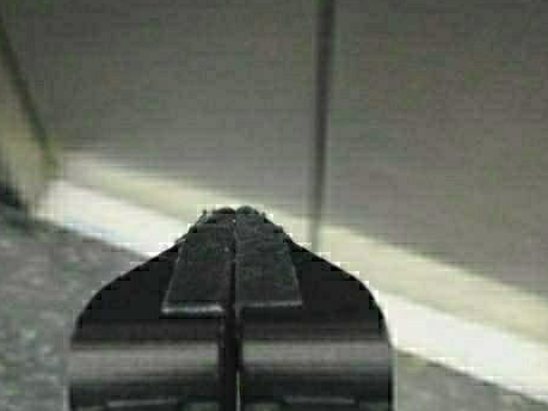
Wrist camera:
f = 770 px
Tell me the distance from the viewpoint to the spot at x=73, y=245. 117.8 cm
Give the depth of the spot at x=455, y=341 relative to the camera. 108.0 cm
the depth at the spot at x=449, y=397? 104.9 cm
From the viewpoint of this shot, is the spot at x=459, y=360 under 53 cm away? no
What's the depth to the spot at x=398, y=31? 72.6 cm
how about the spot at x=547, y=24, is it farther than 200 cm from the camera no
